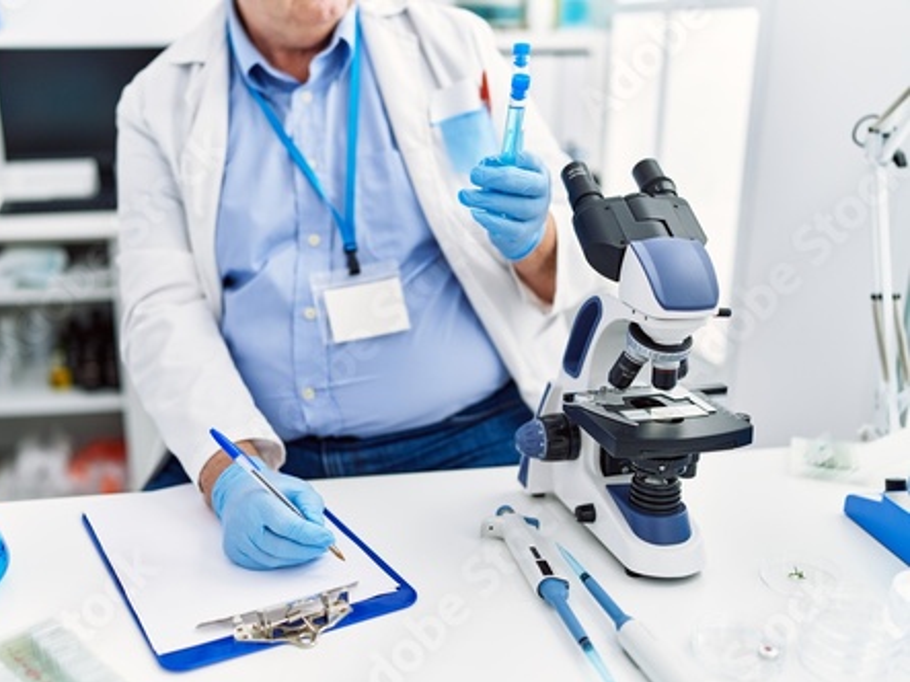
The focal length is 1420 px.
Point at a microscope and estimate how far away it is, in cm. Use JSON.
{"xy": [631, 381], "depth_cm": 114.0}
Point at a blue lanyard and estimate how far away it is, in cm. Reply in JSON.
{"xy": [352, 155], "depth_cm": 146.7}
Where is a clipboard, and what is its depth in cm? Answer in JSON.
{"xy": [263, 617], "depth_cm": 107.8}
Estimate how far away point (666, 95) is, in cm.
207.5
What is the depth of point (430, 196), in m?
1.451
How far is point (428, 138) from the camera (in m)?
1.467
